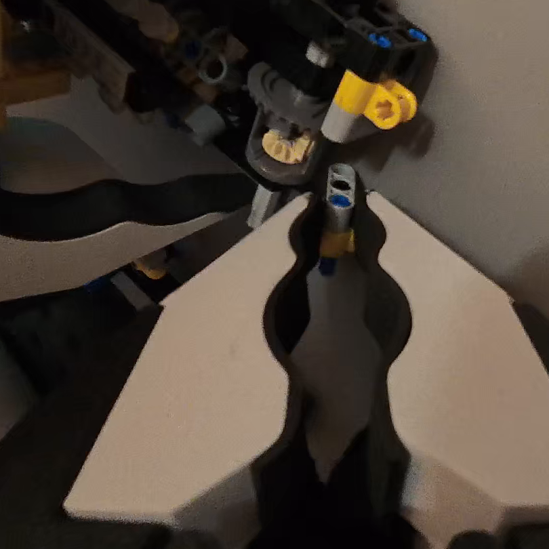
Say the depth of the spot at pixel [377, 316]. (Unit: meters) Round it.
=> 0.11 m
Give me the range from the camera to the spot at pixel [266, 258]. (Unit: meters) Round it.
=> 0.11 m
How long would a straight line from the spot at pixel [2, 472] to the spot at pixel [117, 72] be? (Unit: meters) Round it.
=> 0.09 m
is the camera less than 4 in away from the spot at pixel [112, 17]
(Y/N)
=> N
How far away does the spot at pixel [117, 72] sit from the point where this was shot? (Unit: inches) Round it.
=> 5 in
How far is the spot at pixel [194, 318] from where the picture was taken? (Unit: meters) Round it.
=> 0.09 m
